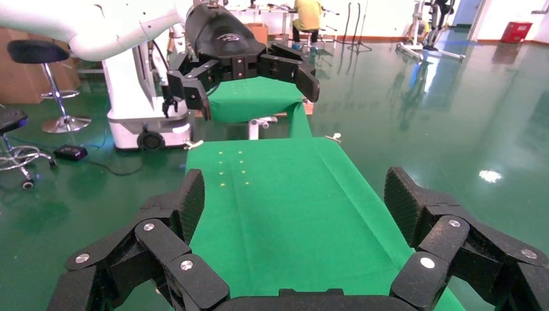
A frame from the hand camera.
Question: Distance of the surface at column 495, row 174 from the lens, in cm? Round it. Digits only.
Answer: 203

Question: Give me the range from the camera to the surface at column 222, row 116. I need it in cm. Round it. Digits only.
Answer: 156

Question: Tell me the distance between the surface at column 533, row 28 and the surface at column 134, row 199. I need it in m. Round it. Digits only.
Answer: 7.01

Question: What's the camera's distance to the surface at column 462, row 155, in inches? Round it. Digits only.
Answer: 88

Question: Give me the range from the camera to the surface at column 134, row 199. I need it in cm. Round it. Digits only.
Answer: 168

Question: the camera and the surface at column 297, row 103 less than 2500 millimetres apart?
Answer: yes

